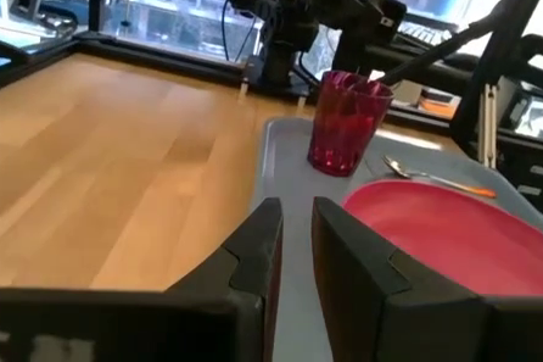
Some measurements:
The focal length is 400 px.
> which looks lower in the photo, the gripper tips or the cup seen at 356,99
the gripper tips
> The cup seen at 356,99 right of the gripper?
yes
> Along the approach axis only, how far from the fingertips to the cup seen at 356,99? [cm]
34.1
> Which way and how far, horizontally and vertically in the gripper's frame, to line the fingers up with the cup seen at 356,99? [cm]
right by 9.9 and down by 4.7
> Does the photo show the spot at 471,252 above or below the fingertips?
below
